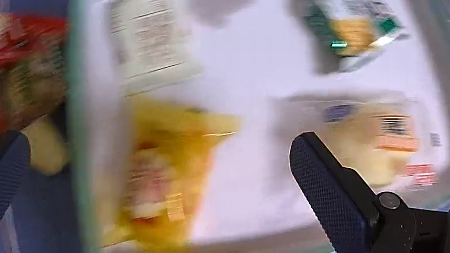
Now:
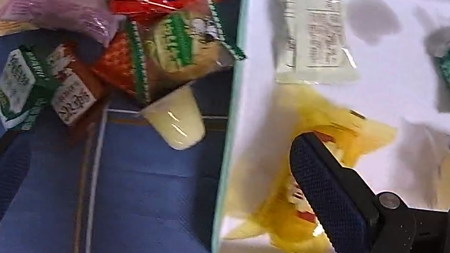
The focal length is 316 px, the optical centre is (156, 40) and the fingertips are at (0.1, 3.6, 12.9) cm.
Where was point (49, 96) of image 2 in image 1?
out of view
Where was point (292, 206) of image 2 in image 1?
[145, 212]
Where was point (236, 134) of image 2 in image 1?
[88, 153]
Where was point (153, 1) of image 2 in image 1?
[2, 55]
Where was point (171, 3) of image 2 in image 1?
[20, 50]
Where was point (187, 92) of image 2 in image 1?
[38, 127]
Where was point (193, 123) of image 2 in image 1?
[56, 151]
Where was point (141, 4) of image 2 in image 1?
out of view
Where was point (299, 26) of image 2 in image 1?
[127, 38]
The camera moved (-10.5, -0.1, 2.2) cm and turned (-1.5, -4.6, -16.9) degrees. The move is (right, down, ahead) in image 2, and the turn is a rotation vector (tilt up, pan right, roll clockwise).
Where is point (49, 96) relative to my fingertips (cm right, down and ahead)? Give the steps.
In image 1: out of view, so can't triangulate
Estimated depth ≈ 22.1 cm
Right of the camera ≈ -7.9 cm
Down from the camera ≈ 4.2 cm
Offset = (right, down, depth) − fingertips = (-7.9, 4.2, 22.1) − (0.1, 3.6, 12.9) = (-8.0, 0.6, 9.2) cm
Would the fingertips close on that exact spot? no
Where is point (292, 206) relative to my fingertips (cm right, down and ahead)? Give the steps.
In image 1: (145, 212)
Lens distortion: too large to triangulate
Estimated depth ≈ 14.5 cm
Right of the camera ≈ 7.5 cm
Down from the camera ≈ 9.2 cm
Offset = (right, down, depth) − fingertips = (7.5, 9.2, 14.5) − (0.1, 3.6, 12.9) = (7.4, 5.6, 1.6) cm
Would the fingertips close on that exact spot? no
